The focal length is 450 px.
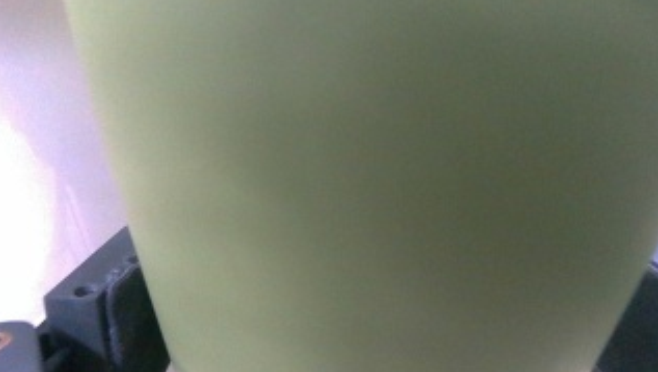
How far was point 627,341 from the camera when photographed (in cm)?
7.4

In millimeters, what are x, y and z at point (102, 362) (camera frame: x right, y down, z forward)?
(-33, 26, 66)

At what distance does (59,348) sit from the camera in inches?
2.57

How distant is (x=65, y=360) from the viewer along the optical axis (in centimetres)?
6.3

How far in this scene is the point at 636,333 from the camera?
72mm

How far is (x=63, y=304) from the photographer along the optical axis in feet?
0.209

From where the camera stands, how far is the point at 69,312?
64mm

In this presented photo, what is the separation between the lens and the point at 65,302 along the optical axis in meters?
0.064

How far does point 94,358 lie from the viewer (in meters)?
0.066

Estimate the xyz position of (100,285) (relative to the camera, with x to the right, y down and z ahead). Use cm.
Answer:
(-3.4, 1.5, 6.7)

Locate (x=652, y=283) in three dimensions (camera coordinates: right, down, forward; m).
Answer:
(0.050, 0.015, 0.069)

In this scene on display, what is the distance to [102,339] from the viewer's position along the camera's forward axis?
65 millimetres
